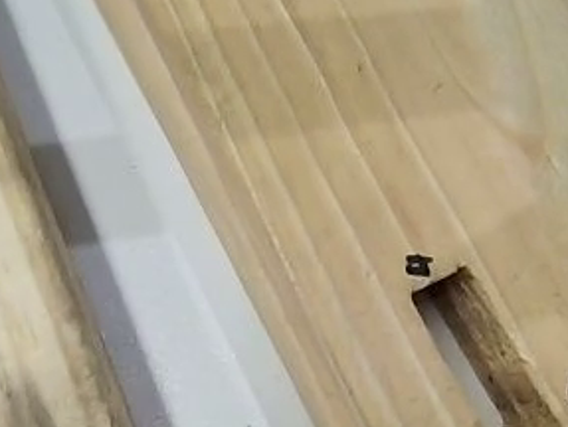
(1) For this image, determine the depth of the point at (430, 396). Answer in a sentence.
Solution: Its depth is about 4.2 inches.
(2) Please estimate how far the point at (565, 250) lies from the point at (430, 396). Answer in a sentence.
Solution: My estimate is 1.8 inches.
(3) Work out how far the point at (327, 329) is from the point at (305, 129). Answer in a sentence.
Solution: I get 1.7 inches.
(4) Report the depth value at the point at (139, 321). Tell me briefly.
Solution: About 5.1 inches.
(5) Which is further into the scene, the point at (501, 307) or the point at (141, 230)? Answer in a sentence.
Solution: I'd go with the point at (141, 230).
(6) Where along the depth axis is the point at (305, 129), counting from the camera? Tell me briefly.
Solution: About 5.0 inches.
